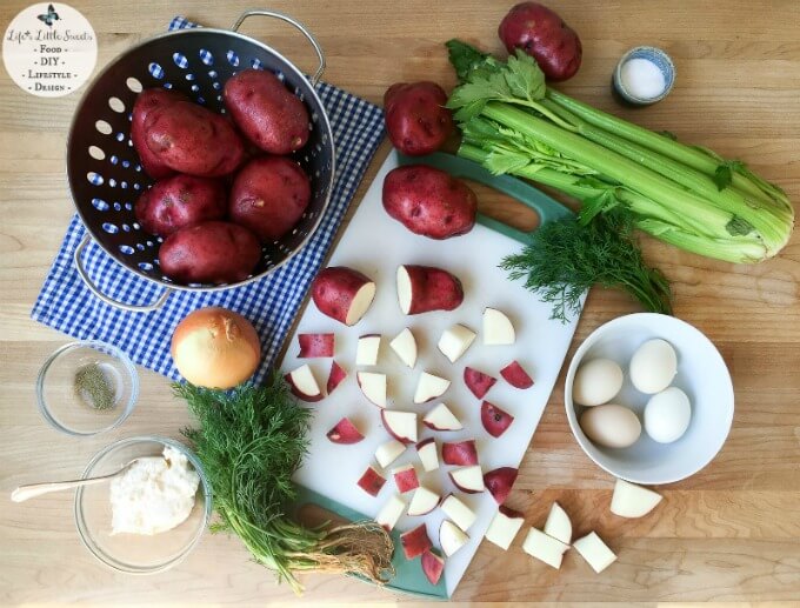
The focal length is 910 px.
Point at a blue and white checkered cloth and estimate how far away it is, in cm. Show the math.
Position in the image: (246, 299)
Edges: (77, 338), (380, 140)
Apparent size = √((380 - 77)² + (338 - 140)²) = 362 px
Physical size ≈ 37.9 cm
Distance from the camera = focal length × physical size / apparent size = 910 × 37.9 / 362 = 95.3 cm
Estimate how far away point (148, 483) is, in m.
0.91
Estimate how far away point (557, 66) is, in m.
0.93
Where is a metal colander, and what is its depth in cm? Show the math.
Position in the image: (201, 84)
Edges: (74, 255), (310, 34)
Apparent size = √((310 - 74)² + (255 - 34)²) = 323 px
Physical size ≈ 30.7 cm
Distance from the camera = focal length × physical size / apparent size = 910 × 30.7 / 323 = 86.5 cm
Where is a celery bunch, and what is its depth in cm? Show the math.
Position in the image: (614, 162)
Edges: (454, 89), (786, 240)
Apparent size = √((786 - 454)² + (240 - 89)²) = 365 px
Physical size ≈ 36.9 cm
Distance from the camera = focal length × physical size / apparent size = 910 × 36.9 / 365 = 92.0 cm
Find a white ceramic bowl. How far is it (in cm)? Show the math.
Position in the image: (688, 378)
Edges: (639, 313), (679, 480)
Apparent size = √((679 - 639)² + (480 - 313)²) = 172 px
Physical size ≈ 17.4 cm
Distance from the camera = focal length × physical size / apparent size = 910 × 17.4 / 172 = 92.1 cm
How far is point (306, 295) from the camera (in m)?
0.96
